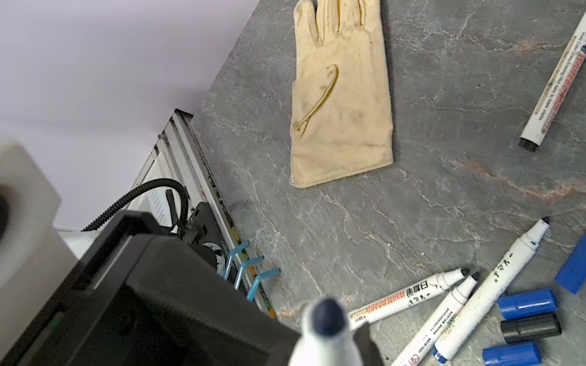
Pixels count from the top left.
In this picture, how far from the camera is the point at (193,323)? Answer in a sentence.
Measured from the camera, the point at (193,323) is 5.5 inches away.
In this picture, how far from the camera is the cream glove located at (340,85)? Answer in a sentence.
Measured from the camera, the cream glove located at (340,85) is 17.0 inches away.
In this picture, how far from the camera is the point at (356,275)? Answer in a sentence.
Measured from the camera, the point at (356,275) is 14.9 inches away.
